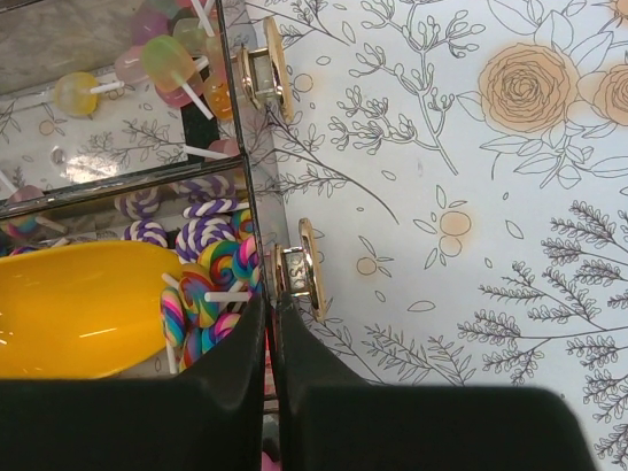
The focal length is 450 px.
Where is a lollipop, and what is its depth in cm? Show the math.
Location: (77, 91)
Edges: (88, 74), (88, 114)
Size in pixels = 114 - 74 = 40 px
Actual size ~ 2.1 cm
Depth = focal length * actual size / size in pixels = 450 * 2.1 / 40 = 23.6 cm
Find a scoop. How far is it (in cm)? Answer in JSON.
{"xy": [70, 311], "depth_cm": 18.7}
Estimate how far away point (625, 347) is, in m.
0.181
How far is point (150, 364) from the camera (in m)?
0.201
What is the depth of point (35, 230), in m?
0.218
